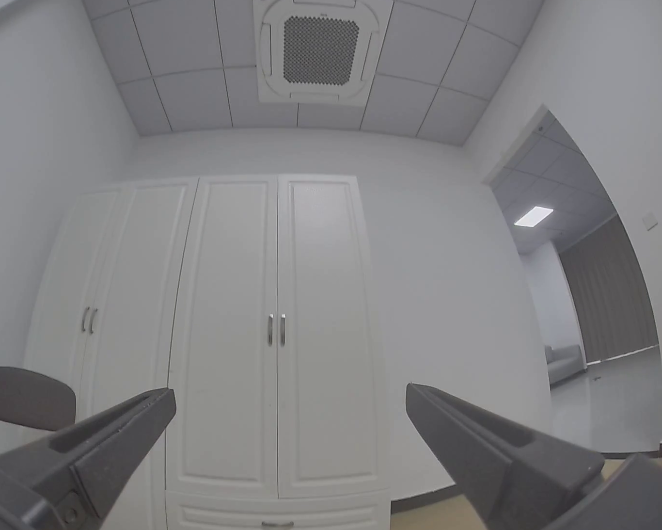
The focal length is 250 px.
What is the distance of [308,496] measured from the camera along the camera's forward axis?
672mm

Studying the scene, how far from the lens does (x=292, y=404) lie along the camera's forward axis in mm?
796

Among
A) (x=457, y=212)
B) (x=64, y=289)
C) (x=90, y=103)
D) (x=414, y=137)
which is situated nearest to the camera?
(x=64, y=289)

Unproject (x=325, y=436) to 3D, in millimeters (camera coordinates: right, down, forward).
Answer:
(0, 591, 772)

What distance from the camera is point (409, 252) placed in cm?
180.6

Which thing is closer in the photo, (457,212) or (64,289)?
(64,289)

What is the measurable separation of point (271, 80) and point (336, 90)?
1.775 ft

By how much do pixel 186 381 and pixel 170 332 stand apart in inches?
7.72

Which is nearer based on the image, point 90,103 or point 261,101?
point 90,103

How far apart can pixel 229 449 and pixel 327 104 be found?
245.6 cm

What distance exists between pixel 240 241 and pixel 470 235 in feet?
6.09

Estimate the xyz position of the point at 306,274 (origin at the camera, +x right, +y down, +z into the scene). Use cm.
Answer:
(-9.8, 3.7, 100.0)

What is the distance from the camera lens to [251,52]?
1.46m

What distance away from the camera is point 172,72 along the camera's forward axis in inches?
55.57

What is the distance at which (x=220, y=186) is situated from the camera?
3.600ft

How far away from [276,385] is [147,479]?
0.61 metres

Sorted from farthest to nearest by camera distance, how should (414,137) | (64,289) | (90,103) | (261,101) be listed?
(414,137)
(261,101)
(90,103)
(64,289)

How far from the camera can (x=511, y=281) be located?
1910 millimetres

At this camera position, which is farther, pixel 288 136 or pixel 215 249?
pixel 288 136

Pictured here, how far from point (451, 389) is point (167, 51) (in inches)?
120.89

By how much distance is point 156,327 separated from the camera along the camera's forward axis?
31.19 inches

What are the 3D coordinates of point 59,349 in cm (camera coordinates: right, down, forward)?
(-110.9, 36.6, 63.7)

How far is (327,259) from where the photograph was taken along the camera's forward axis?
1.04 m
